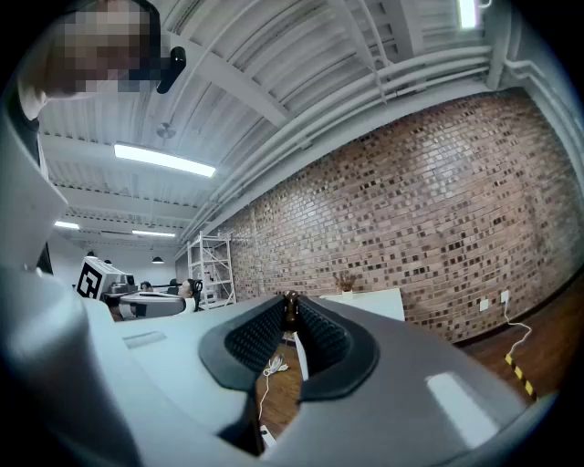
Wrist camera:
(1) In three-dimensional space, how far apart are point (206, 219) and point (239, 281)?
[A] 457 centimetres
[B] 188 centimetres
[C] 713 centimetres
[D] 293 centimetres
Solution: [B] 188 centimetres
(2) If I drew a straight line from point (308, 165) to point (192, 194), how long would it be?
[A] 274 centimetres
[B] 594 centimetres
[C] 127 centimetres
[D] 59 centimetres
Solution: [A] 274 centimetres
(3) How far into the scene is point (308, 165), counting from the camera?
[A] 529 centimetres
[B] 302 centimetres
[C] 172 centimetres
Solution: [C] 172 centimetres
